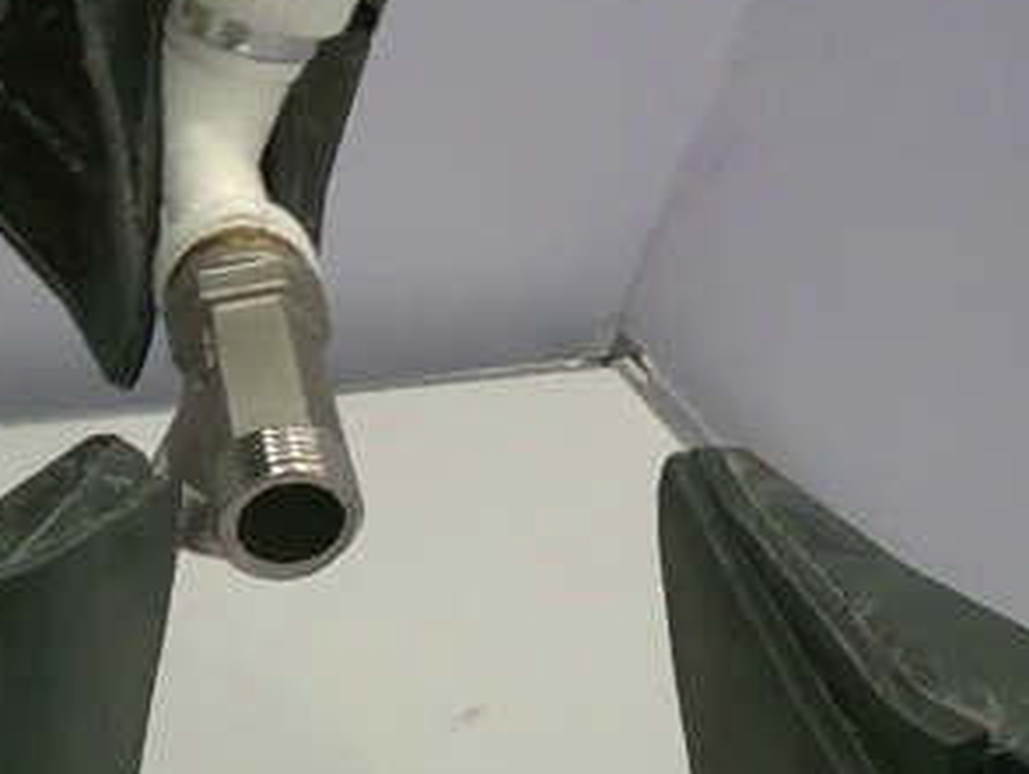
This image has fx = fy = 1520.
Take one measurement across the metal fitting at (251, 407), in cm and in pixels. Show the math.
Real span ≈ 2.3 cm
Edge pixels: (173, 421), (331, 393)
Span in pixels = √((331 - 173)² + (421 - 393)²) = 160 px
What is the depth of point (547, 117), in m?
0.990
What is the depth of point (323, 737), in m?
0.750
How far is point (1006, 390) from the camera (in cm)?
85.3
